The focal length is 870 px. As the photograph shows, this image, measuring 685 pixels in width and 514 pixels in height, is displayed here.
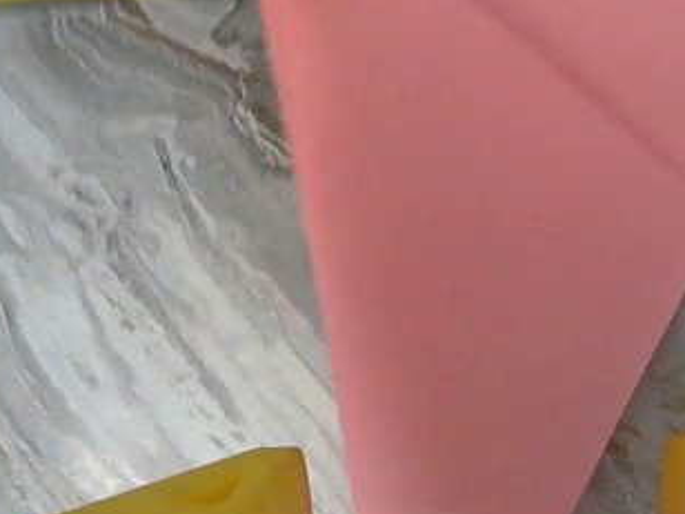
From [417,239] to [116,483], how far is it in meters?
0.07

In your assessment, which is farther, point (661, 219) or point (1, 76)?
point (1, 76)

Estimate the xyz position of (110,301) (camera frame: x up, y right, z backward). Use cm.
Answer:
(-0.8, -4.3, -17.4)

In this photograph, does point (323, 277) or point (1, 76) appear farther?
point (1, 76)

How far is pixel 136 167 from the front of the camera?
0.17 metres

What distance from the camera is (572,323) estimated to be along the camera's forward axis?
0.14m

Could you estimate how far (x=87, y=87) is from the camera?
0.18 m

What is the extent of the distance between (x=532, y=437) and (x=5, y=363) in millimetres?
102

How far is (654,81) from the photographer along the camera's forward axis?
0.14 meters

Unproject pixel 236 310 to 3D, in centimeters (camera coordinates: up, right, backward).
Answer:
(-0.9, -1.9, -16.5)

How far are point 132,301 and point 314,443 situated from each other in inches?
1.75

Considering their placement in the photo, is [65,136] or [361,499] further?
[65,136]

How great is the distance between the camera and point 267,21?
152mm

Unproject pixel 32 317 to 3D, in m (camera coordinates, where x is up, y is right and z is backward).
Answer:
(-0.011, -0.059, -0.179)

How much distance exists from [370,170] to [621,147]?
43mm

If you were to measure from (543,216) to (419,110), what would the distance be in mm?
28

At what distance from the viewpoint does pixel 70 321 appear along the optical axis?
177 mm

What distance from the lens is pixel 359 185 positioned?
149 mm

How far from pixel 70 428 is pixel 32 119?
2.41 inches

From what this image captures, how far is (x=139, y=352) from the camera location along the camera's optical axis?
6.74 inches

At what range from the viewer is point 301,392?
0.16m
